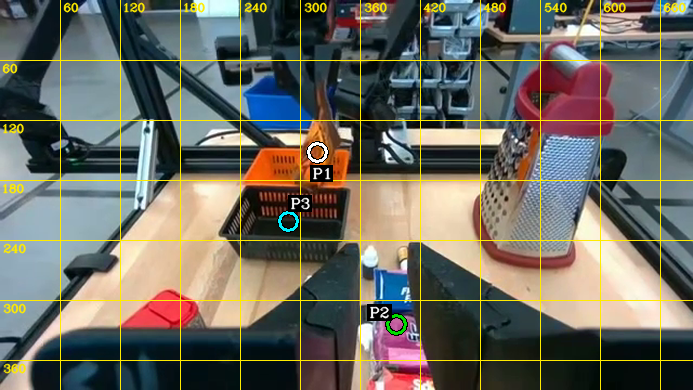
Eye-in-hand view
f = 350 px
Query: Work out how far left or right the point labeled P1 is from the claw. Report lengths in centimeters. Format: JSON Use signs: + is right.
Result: {"right_cm": -4.2}
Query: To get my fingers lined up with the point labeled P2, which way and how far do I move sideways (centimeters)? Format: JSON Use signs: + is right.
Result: {"right_cm": 2.4}
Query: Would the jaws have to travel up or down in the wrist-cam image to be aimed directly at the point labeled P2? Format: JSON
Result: {"result": "down"}
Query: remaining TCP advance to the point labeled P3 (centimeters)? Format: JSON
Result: {"result_cm": 38.5}
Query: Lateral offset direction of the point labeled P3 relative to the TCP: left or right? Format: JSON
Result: {"result": "left"}
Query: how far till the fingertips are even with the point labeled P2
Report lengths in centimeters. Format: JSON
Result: {"result_cm": 10.7}
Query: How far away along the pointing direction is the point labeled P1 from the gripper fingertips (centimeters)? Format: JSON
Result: {"result_cm": 26.0}
